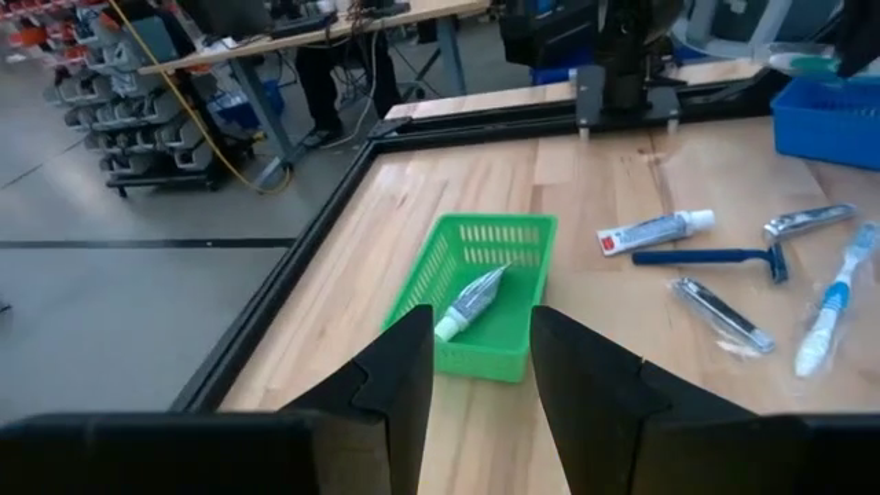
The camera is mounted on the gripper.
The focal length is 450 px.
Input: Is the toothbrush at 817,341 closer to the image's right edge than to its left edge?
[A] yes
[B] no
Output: [A]
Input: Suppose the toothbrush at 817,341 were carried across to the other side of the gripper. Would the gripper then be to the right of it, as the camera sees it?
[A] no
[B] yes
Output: [B]
